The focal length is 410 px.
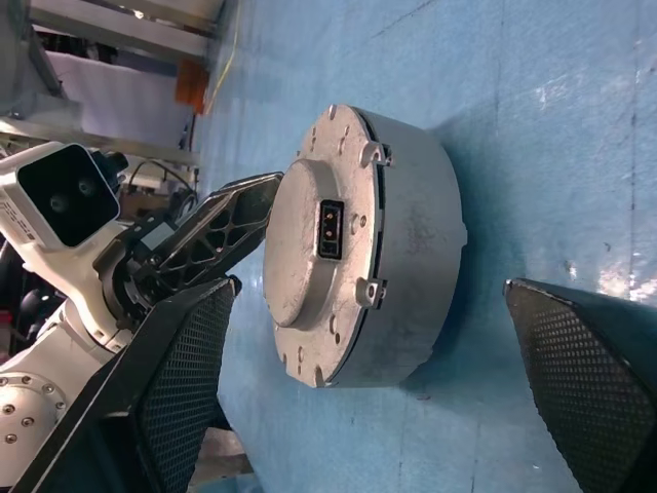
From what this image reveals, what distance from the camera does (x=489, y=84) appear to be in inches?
5.14

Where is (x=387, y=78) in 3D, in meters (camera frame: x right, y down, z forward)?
(0.031, -0.080, 0.193)

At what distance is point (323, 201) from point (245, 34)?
53.4cm

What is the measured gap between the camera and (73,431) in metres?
0.056

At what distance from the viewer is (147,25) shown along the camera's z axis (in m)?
0.879

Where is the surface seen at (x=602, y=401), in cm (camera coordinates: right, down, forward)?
(4.7, 2.6, 6.6)

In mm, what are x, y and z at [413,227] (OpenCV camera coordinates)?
(24, -5, 108)

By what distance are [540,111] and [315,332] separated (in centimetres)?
9.2

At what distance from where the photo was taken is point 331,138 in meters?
0.136

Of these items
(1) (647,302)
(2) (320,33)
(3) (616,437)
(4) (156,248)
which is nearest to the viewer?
(3) (616,437)

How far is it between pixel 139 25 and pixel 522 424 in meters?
1.039

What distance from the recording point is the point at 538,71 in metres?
0.113

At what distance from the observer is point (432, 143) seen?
12.6 cm

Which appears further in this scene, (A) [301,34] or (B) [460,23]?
(A) [301,34]

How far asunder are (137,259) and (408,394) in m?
0.133

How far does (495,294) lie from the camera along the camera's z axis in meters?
0.117

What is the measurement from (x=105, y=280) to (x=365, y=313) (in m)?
0.144

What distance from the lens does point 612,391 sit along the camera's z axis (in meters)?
0.064

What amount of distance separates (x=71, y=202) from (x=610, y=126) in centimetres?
21.3

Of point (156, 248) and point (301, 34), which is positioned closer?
point (156, 248)

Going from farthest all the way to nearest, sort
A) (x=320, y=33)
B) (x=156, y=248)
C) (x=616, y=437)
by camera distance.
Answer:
1. (x=320, y=33)
2. (x=156, y=248)
3. (x=616, y=437)

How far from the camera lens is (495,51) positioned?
0.129m

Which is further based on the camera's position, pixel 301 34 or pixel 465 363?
pixel 301 34
